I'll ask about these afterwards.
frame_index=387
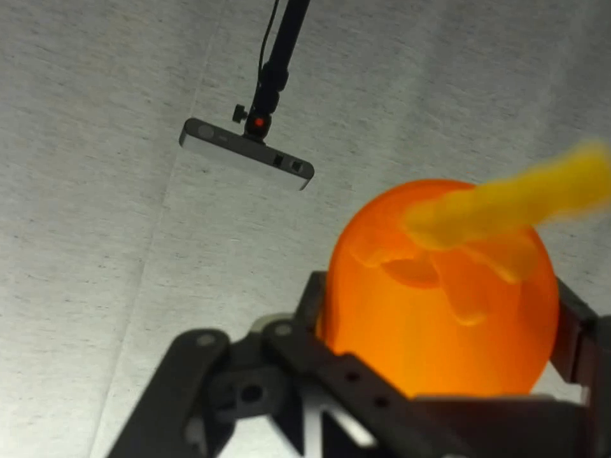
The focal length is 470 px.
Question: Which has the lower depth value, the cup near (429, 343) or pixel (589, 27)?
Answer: The cup near (429, 343)

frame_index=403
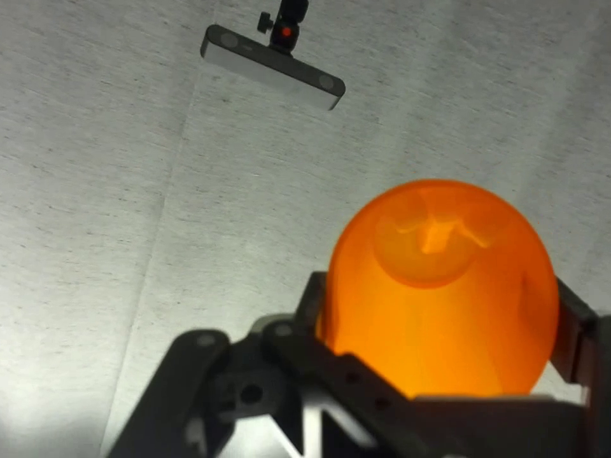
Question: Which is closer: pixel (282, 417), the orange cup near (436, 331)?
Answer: Pixel (282, 417)

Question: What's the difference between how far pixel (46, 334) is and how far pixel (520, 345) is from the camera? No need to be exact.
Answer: ~106 cm

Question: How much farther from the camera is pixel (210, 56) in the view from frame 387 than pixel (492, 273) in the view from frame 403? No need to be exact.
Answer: 85 cm

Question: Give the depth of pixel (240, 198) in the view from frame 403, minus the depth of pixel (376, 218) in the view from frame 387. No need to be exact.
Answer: 93 cm

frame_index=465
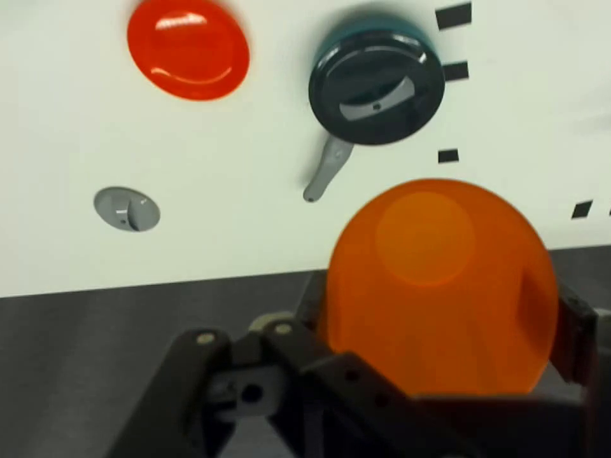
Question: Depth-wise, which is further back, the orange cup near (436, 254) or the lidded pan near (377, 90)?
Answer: The lidded pan

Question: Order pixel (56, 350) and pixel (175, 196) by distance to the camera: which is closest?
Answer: Pixel (175, 196)

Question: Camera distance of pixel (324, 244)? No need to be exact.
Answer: ~62 cm

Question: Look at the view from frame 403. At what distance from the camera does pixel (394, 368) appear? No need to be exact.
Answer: ~15 cm

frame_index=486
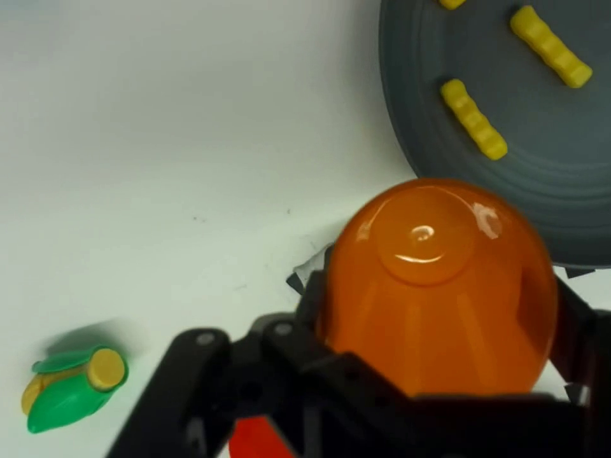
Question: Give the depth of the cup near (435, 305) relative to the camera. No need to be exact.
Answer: ~15 cm

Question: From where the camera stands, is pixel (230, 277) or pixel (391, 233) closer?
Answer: Pixel (391, 233)

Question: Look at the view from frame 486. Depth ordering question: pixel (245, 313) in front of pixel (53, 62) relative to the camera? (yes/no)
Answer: No

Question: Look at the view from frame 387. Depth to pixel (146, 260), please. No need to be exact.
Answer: ~110 cm

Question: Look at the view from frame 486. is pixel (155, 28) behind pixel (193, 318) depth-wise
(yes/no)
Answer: No

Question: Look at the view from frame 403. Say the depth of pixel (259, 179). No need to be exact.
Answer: ~107 cm

